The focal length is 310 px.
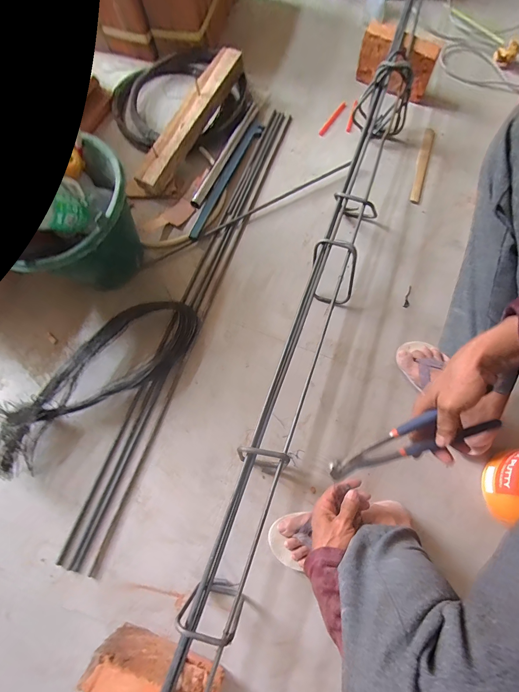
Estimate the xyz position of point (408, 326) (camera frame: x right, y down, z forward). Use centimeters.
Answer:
(33.6, -3.3, 66.1)

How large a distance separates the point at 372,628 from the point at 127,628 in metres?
0.50

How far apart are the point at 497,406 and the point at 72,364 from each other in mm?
762

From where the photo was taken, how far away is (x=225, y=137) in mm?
884

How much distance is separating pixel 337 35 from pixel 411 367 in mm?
993

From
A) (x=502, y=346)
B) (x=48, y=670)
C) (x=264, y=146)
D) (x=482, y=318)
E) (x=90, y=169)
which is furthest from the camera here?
(x=264, y=146)

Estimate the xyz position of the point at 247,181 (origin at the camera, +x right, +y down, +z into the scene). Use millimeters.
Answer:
(-18, -393, 842)

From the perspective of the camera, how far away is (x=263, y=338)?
2.213 feet

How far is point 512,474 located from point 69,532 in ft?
2.63

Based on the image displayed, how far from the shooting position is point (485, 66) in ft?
2.99

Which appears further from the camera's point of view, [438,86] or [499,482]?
[438,86]

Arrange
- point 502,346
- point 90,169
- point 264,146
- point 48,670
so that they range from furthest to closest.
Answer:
point 264,146, point 90,169, point 48,670, point 502,346

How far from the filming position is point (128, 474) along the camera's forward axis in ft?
1.95

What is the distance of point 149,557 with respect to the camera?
52.6 cm

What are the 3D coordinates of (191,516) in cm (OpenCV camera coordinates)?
(-12.6, 33.0, 55.3)

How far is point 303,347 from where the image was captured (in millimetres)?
665

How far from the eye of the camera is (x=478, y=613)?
0.530 ft

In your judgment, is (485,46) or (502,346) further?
(485,46)

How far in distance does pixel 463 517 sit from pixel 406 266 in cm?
54.8

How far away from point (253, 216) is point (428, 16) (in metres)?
0.89

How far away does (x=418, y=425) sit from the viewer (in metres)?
0.35

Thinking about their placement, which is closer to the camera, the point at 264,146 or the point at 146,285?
the point at 146,285

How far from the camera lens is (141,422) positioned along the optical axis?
0.63 metres
